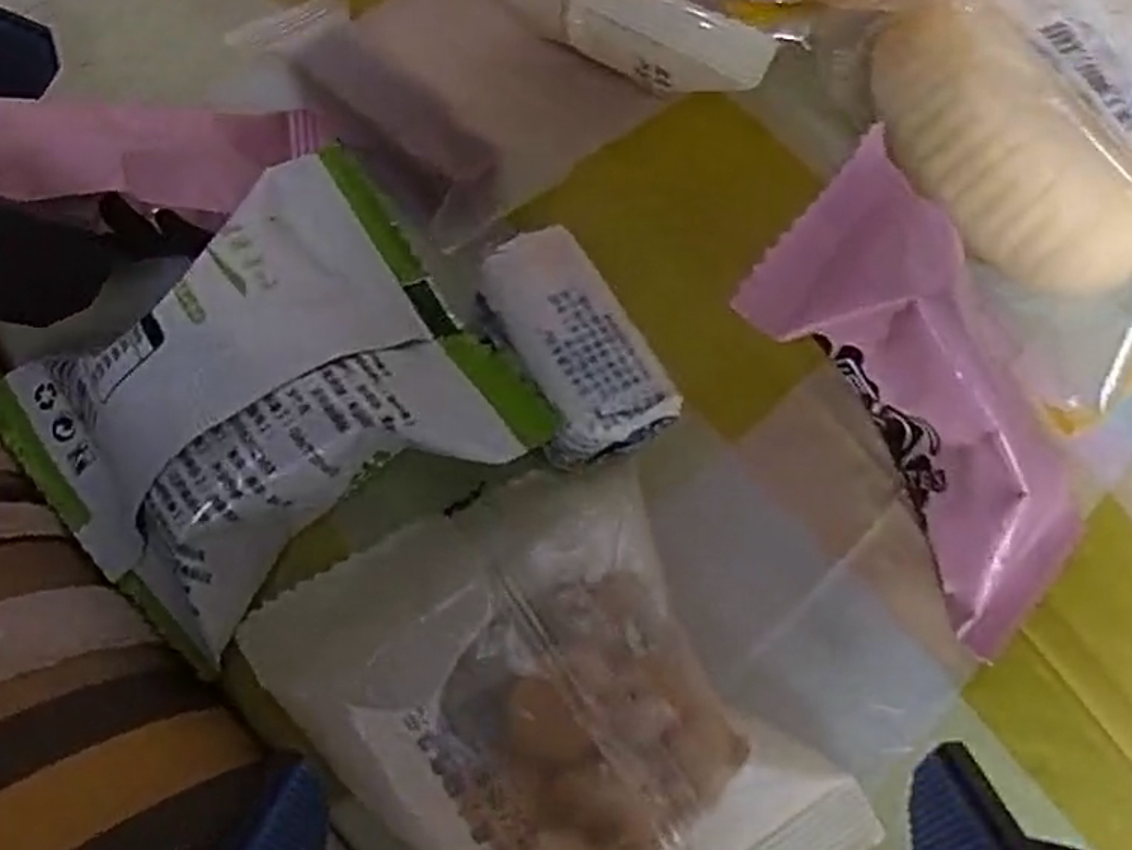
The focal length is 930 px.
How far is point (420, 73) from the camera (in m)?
0.157
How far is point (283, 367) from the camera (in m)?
0.112
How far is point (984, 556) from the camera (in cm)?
14.3
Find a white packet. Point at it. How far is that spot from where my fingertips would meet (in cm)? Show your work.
Where the fingertips would meet: pixel (629, 782), depth ≈ 12.9 cm
White packet: pixel (494, 672), depth ≈ 12.3 cm
Ahead = object depth - fingertip depth = 12.3 - 12.9 = -0.6 cm
Right of the fingertips ≈ -1.8 cm
Down from the fingertips ≈ -1.7 cm
Total distance = sqrt(ahead^2 + right^2 + down^2) = sqrt((-0.6)^2 + (-1.8)^2 + (-1.7)^2) = 2.5 cm
